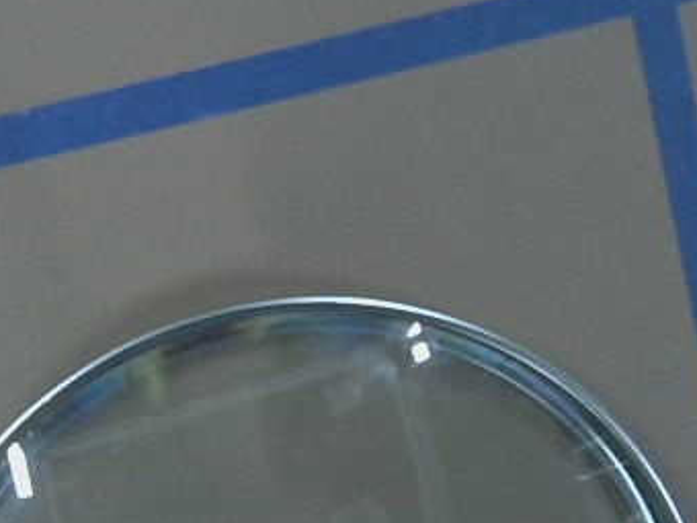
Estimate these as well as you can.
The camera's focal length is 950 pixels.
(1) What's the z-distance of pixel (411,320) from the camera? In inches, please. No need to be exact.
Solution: Approximately 8 inches.
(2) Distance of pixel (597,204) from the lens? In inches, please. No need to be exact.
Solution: Approximately 8 inches.
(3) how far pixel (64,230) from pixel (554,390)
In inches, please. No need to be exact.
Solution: Approximately 4 inches.
